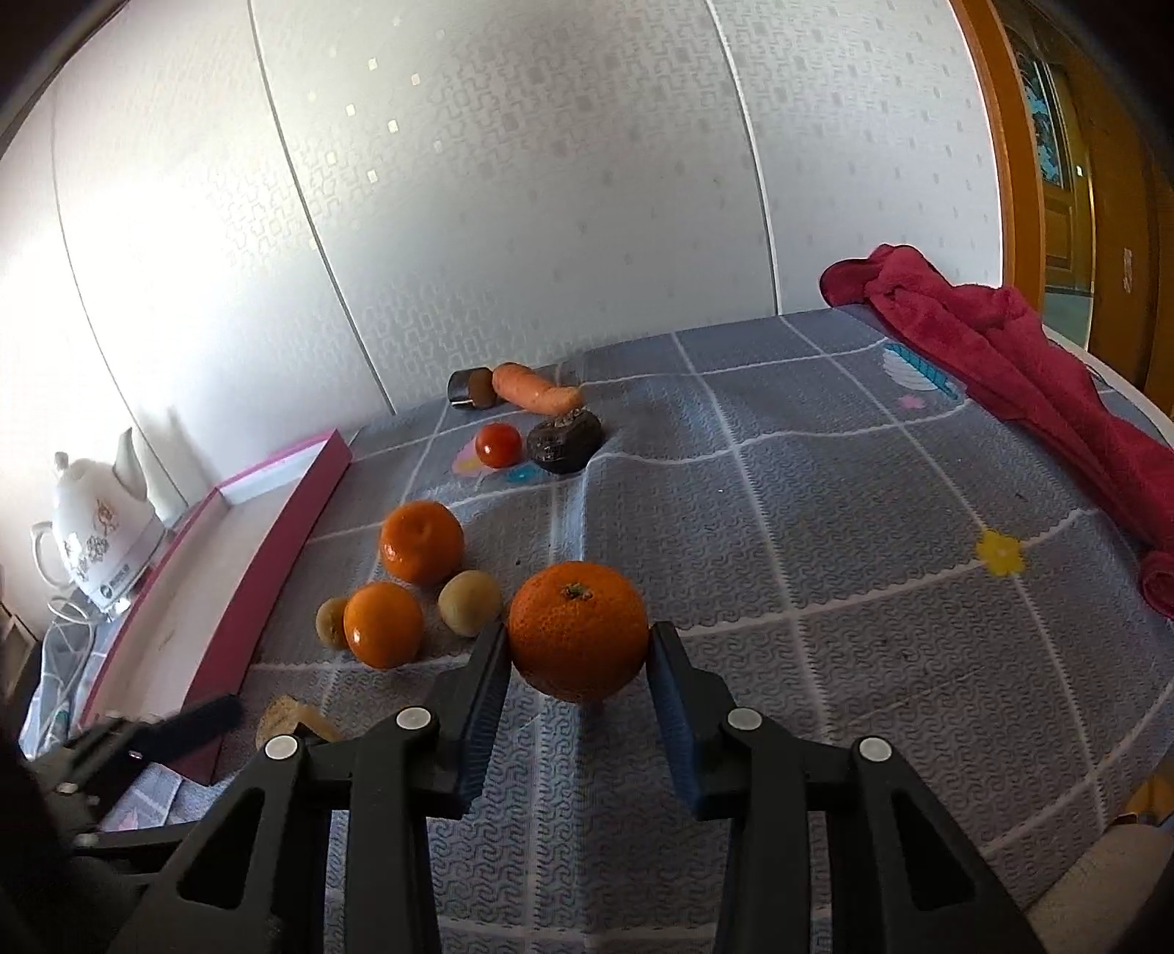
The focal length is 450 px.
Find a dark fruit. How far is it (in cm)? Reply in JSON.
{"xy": [560, 445], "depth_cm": 24.1}
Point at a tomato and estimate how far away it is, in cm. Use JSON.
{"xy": [499, 442], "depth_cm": 26.3}
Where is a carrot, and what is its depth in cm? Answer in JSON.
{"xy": [519, 385], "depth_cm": 31.7}
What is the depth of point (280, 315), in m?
0.343
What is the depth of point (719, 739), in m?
0.070
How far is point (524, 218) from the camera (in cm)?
31.7
